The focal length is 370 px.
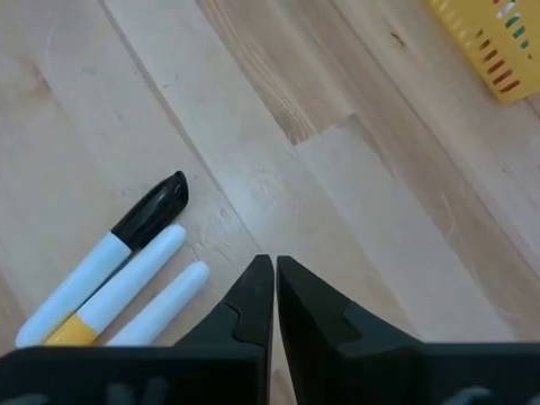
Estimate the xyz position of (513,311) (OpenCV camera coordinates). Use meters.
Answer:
(0.123, 0.055, 0.195)

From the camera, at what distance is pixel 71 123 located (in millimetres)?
156

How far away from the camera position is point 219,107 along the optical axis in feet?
0.590

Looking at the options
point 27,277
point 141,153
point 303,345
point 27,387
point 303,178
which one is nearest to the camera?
point 27,387

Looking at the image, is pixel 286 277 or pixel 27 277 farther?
pixel 27 277

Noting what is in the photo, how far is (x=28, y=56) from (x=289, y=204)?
0.140 meters

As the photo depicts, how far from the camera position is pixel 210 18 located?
0.637 ft

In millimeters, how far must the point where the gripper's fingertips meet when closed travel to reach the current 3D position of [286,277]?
20

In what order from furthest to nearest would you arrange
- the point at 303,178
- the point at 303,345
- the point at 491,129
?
the point at 491,129
the point at 303,178
the point at 303,345

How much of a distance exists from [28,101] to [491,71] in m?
0.251

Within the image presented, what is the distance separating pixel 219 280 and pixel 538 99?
0.236m

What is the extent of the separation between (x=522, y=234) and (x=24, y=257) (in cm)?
24.7

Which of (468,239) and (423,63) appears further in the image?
(423,63)

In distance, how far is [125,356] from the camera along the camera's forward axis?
0.113 feet

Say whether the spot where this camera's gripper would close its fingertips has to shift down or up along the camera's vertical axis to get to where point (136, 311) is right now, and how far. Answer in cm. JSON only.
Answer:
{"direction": "down", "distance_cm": 2.4}

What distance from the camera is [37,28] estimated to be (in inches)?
6.46

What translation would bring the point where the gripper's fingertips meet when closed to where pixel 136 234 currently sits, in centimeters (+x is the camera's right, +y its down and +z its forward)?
(-5.4, -0.6, 3.1)

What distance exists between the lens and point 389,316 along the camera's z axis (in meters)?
0.174

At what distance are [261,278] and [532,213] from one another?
0.651ft

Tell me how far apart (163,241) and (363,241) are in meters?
0.096

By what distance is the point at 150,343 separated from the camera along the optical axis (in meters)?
0.135

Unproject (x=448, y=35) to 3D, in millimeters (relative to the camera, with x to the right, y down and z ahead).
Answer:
(112, -106, 241)

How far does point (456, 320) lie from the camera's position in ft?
0.601

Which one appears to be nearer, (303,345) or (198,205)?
(303,345)

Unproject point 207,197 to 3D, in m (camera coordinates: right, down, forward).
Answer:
(-0.029, -0.002, 0.164)

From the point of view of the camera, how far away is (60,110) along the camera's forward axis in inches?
6.15

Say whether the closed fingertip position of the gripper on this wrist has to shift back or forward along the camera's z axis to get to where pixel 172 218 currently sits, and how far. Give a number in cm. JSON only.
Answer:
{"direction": "forward", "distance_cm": 4.2}
